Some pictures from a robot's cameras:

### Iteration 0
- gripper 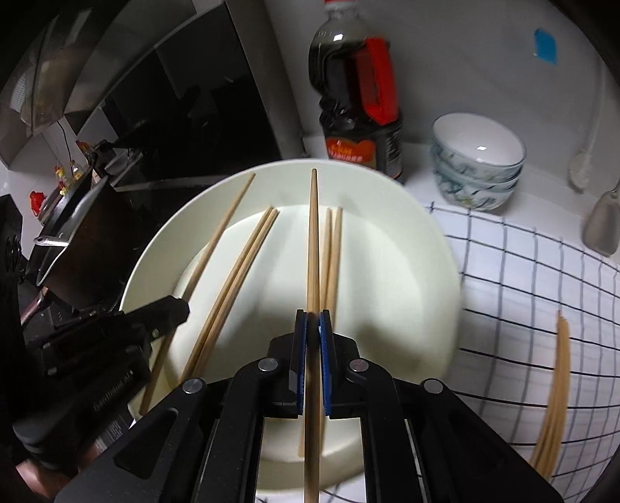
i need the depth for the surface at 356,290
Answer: It's roughly 0.204 m from the lens.
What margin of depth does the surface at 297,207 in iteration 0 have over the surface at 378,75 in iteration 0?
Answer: Just about 0.107 m.

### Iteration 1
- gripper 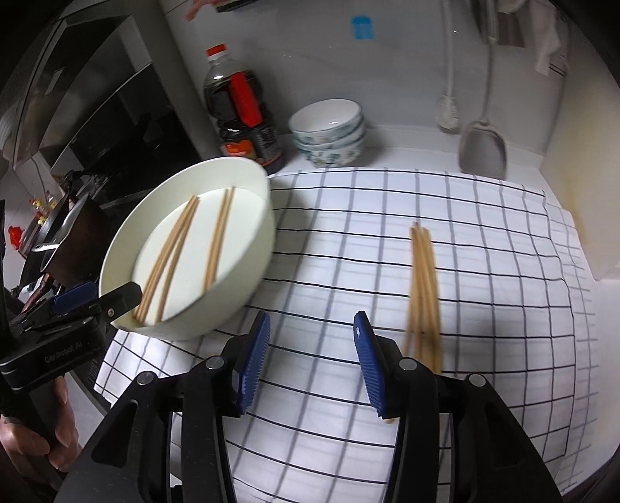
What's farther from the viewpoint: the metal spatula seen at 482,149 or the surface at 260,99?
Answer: The surface at 260,99 is the farther one.

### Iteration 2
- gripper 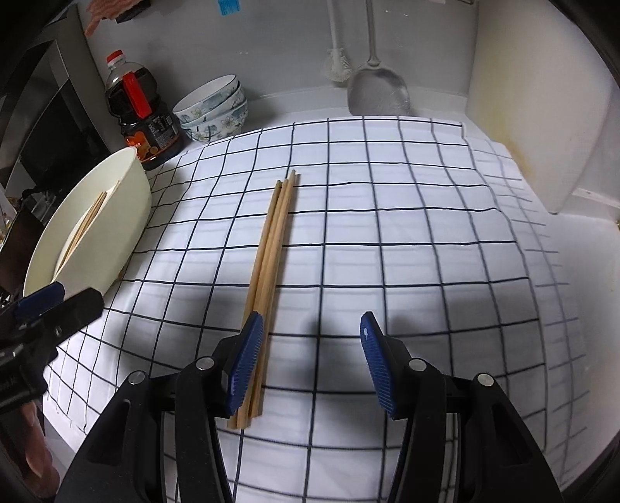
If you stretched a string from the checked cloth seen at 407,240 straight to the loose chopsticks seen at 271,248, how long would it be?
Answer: I get 0.118 m.
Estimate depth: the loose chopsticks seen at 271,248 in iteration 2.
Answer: 0.204 m or so.
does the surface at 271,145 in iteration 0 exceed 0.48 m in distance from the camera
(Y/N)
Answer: N
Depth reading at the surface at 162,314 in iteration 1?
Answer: I'd estimate 0.263 m.
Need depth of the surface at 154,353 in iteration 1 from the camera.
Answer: Depth: 0.259 m.
